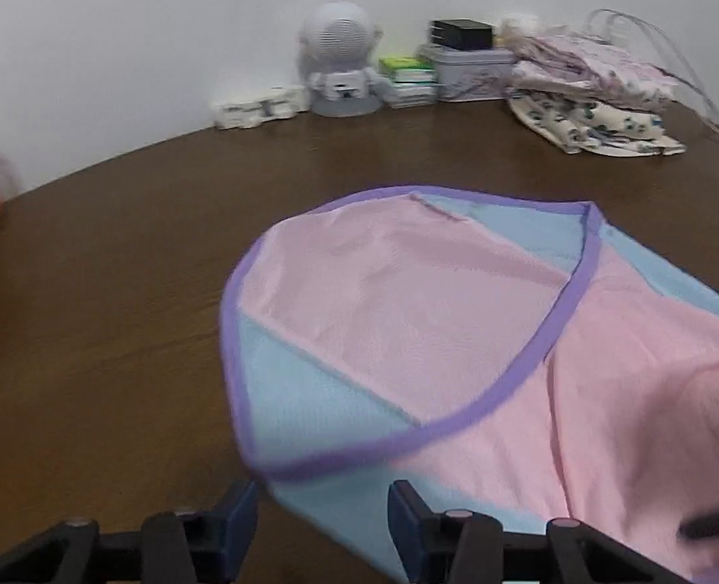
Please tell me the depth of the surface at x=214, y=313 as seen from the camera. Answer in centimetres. Approximately 30.7 centimetres.
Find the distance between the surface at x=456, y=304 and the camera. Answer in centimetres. Approximately 29.0 centimetres.
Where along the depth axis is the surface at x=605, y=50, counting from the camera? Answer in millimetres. Approximately 437 millimetres.
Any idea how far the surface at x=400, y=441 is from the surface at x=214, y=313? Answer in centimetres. Approximately 15.2 centimetres.
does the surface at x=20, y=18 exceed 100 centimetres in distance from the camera No.
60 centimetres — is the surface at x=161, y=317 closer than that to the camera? Yes.
